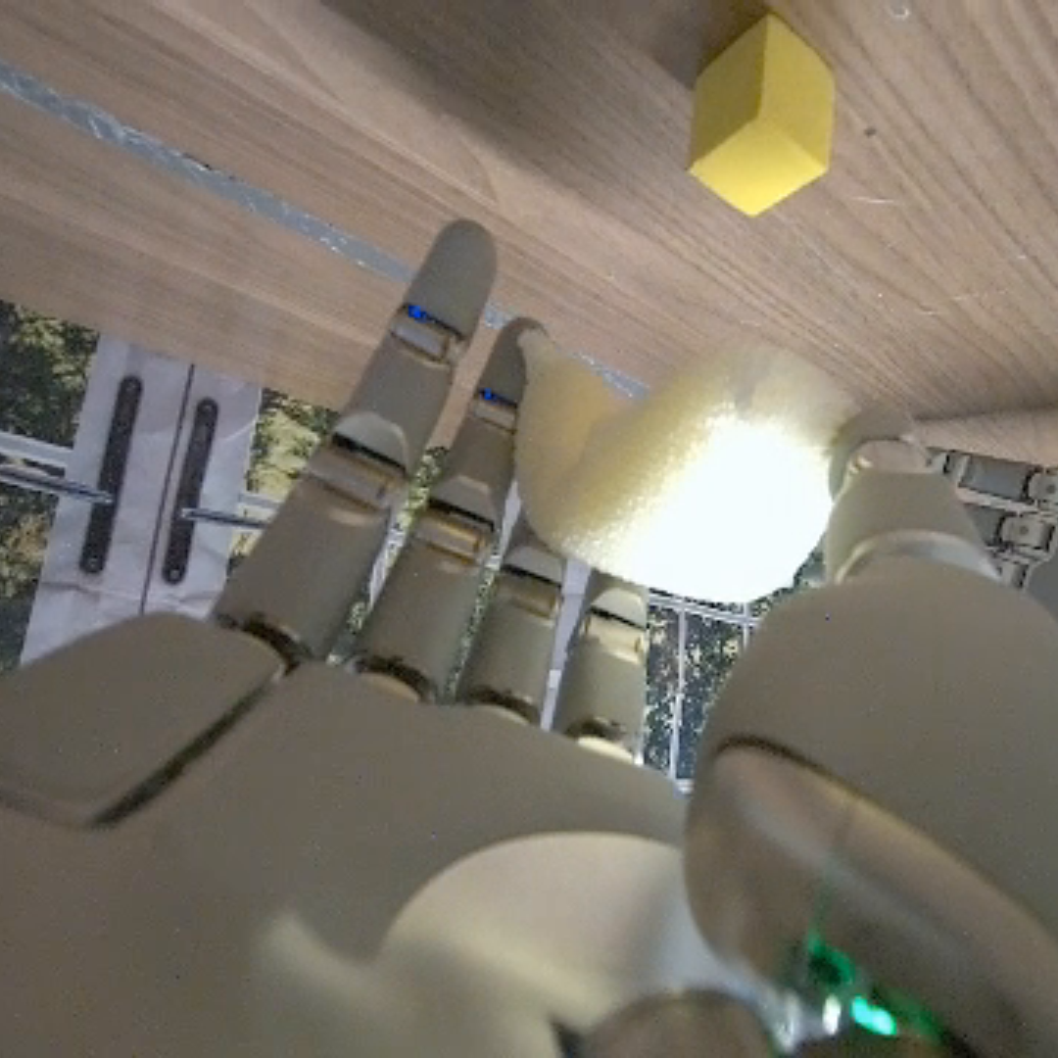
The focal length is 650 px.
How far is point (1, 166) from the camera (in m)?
0.26
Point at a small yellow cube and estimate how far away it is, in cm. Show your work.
Position in the image: (765, 83)
Edge pixels: (708, 67), (816, 175)
Apparent size = √((816 − 708)² + (175 − 67)²) = 153 px
Actual size ≈ 3.6 cm
Distance = focal length × actual size / apparent size = 650 × 3.6 / 153 = 15.3 cm
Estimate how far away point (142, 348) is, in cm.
44.9
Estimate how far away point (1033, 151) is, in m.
0.18
